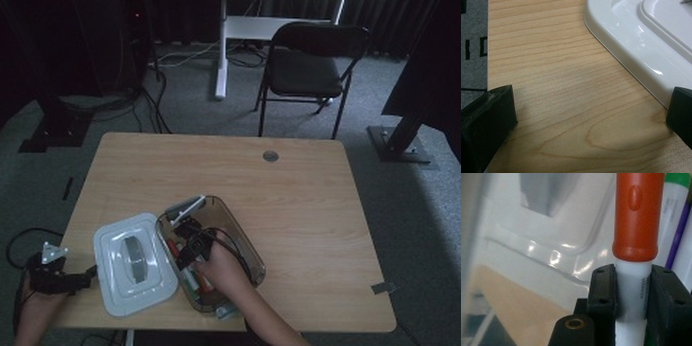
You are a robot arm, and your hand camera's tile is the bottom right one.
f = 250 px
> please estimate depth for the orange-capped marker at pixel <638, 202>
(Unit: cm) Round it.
8cm
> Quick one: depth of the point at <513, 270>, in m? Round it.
0.20m
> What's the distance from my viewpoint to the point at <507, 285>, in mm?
212mm
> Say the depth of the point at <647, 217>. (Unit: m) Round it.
0.08m
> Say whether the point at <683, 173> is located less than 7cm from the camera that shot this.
No
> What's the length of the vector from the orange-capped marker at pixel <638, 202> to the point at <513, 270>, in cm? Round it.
15cm
